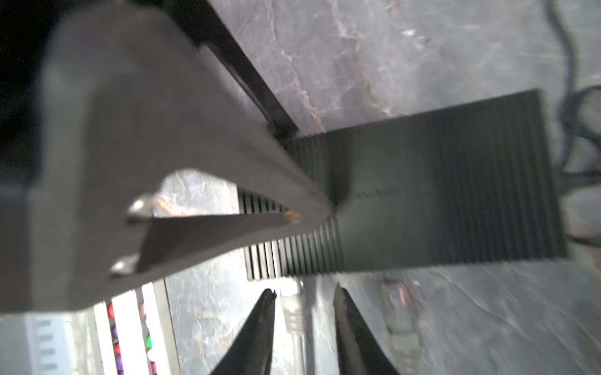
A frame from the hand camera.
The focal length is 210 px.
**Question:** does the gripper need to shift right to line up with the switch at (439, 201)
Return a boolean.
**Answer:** true

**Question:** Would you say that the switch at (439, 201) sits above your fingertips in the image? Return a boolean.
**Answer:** True.

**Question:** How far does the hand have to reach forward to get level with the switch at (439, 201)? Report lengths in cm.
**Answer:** Approximately 1.7 centimetres.

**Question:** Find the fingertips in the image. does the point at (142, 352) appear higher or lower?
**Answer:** Lower.

